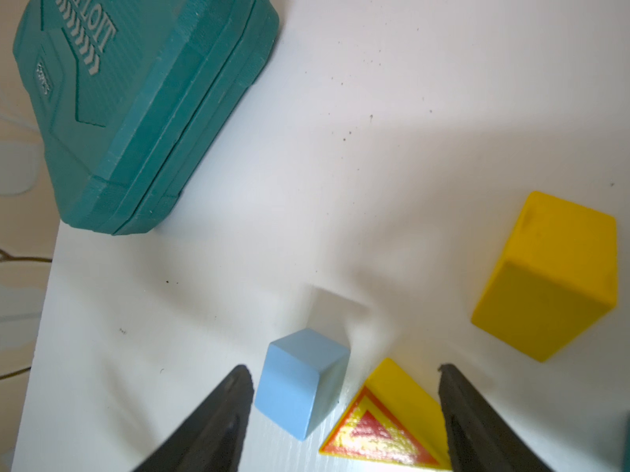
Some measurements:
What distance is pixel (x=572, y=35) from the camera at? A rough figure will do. That's 97 mm.
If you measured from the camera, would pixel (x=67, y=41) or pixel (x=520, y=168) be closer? pixel (x=520, y=168)
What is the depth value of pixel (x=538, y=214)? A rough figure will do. Close to 84 mm.
